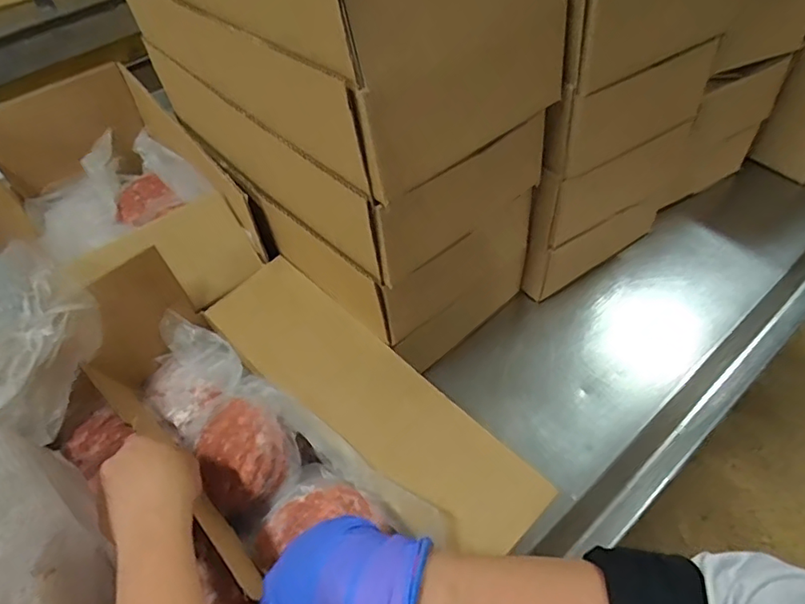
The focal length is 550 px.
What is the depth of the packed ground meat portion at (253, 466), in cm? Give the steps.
Opposite edges: (277, 419), (205, 492)
True size ~ 9.6 cm
Apparent size = sqrt((277 - 205)**2 + (492 - 419)**2) = 103 px
Distance from the camera = focal length * true size / apparent size = 550 * 9.6 / 103 = 51.3 cm
